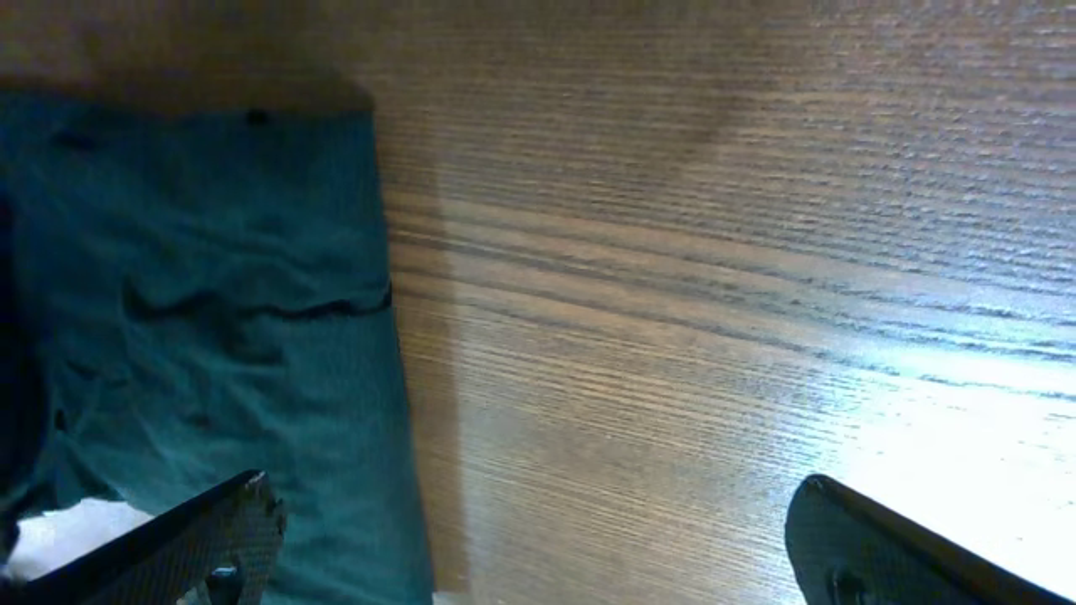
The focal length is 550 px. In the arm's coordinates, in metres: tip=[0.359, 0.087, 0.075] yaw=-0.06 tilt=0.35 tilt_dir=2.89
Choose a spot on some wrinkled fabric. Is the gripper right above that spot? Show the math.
Wrinkled fabric: at (199, 244)
Spot straight below the gripper: (627, 324)
Offset right in the image ≈ -0.147 m
Offset up in the image ≈ 0.017 m
Image right, in the arm's axes = (cos(yaw), sin(yaw)) = (cos(-0.06), sin(-0.06)) = (0.998, -0.060)
Image up, in the arm's axes = (-sin(yaw), cos(yaw)) = (0.060, 0.998)
Move = offset right * image right + offset up * image up = -0.147 * (0.998, -0.060) + 0.017 * (0.060, 0.998) = (-0.146, 0.026) m
Target = tip + move = (0.359, 0.087) + (-0.146, 0.026) = (0.213, 0.113) m
Length of the move = sqrt((-0.146)^2 + 0.026^2) = 0.148 m
Lined up (within 0.02 m)? 0.148 >= 0.02, so no
